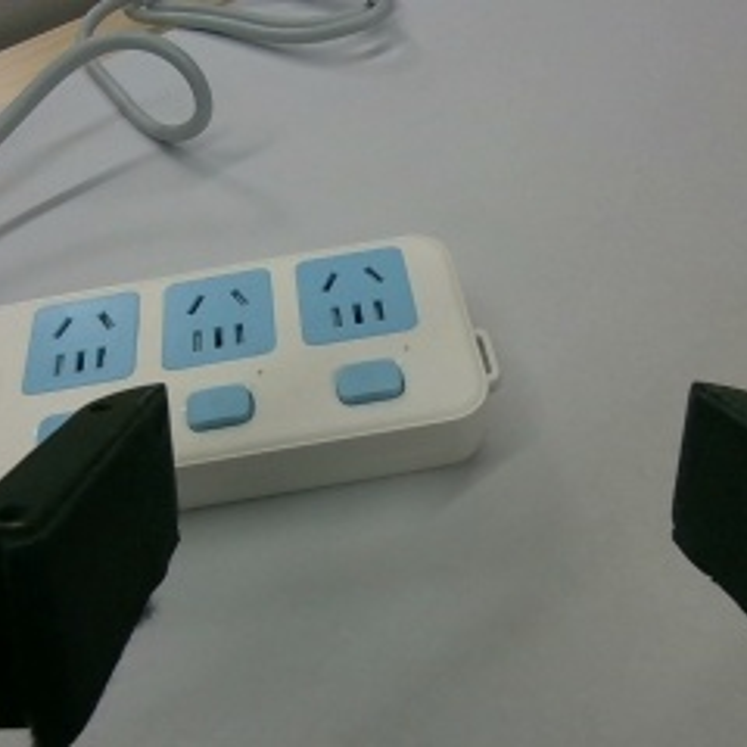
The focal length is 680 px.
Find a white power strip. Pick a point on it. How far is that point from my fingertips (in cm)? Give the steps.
Where the fingertips would meet: at (431, 418), depth ≈ 11.4 cm
White power strip: at (315, 350), depth ≈ 19.7 cm
Ahead = object depth - fingertip depth = 19.7 - 11.4 = 8.3 cm
Right of the fingertips ≈ -2.6 cm
Down from the fingertips ≈ -1.4 cm
Total distance = √(ahead² + right² + down²) = √(8.3² + (-2.6)² + (-1.4)²) = 8.8 cm
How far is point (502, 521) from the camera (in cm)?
19.5
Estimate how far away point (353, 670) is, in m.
0.18
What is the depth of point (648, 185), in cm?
26.9
